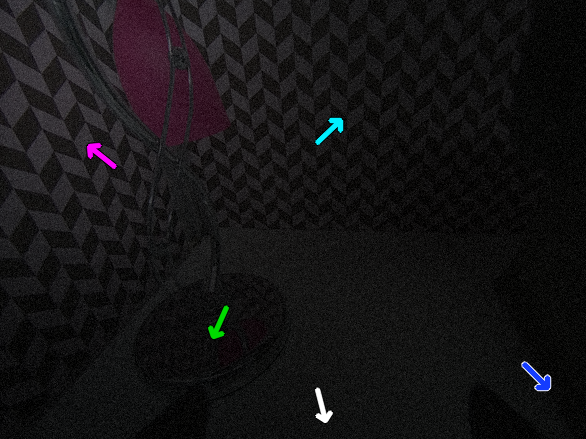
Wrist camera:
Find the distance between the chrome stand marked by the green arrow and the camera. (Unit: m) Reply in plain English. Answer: Close to 0.281m.
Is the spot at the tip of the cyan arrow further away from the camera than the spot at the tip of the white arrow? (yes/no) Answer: yes
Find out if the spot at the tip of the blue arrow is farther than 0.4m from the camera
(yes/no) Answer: no
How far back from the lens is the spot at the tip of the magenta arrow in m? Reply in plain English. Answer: That's 0.362m.
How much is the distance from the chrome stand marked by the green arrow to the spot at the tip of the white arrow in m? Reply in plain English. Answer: Straight line: 0.138m.
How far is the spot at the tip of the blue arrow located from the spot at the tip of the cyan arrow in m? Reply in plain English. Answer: Estimated: 0.400m.
